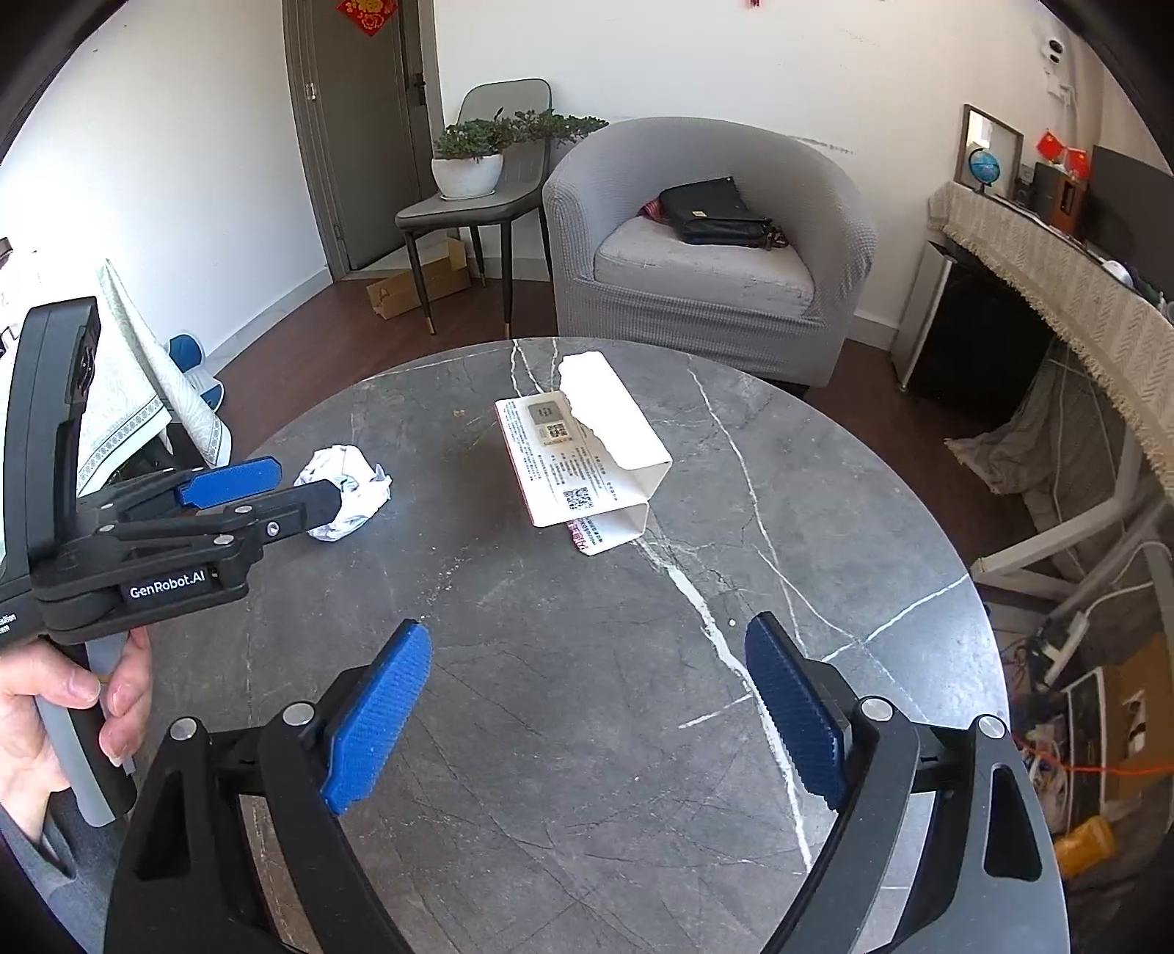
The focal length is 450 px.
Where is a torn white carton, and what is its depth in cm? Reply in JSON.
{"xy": [588, 459], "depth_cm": 19.8}
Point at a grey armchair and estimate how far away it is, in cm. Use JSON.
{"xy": [772, 312], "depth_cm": 83.9}
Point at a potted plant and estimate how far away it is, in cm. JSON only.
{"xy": [467, 166], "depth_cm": 101.2}
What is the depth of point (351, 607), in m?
0.185
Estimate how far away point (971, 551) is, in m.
0.766
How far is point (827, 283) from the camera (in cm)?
76.0
